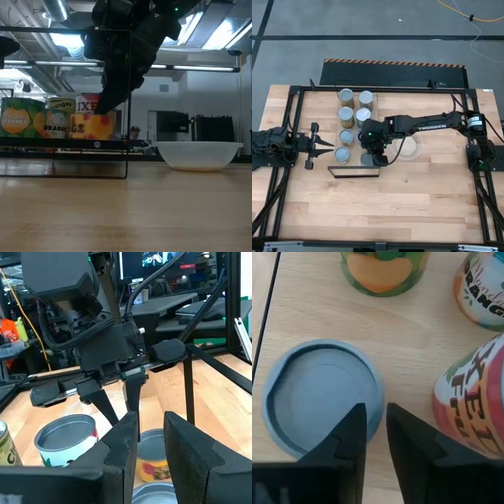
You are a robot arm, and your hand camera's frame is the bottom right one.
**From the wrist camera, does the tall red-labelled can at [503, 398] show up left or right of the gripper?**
Right.

